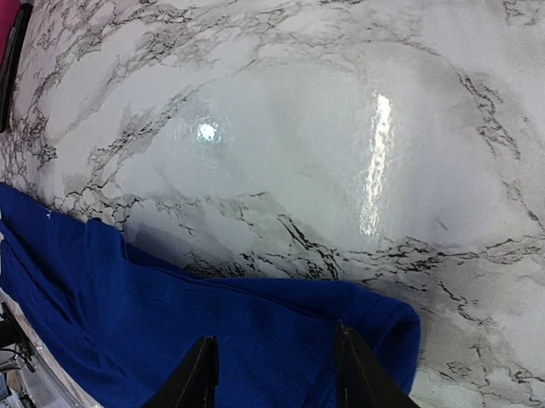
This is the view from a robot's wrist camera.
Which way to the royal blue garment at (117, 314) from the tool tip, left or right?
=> Relative to my fingers, the royal blue garment at (117, 314) is on my left.
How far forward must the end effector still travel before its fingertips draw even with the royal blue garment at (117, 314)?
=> In the pointing direction, the distance still to close between the jaws and the royal blue garment at (117, 314) is 2.0 inches.
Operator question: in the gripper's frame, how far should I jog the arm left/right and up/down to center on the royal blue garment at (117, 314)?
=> To line the gripper up with the royal blue garment at (117, 314) in its own frame, it should move 3.6 inches to the left and 1.7 inches down.
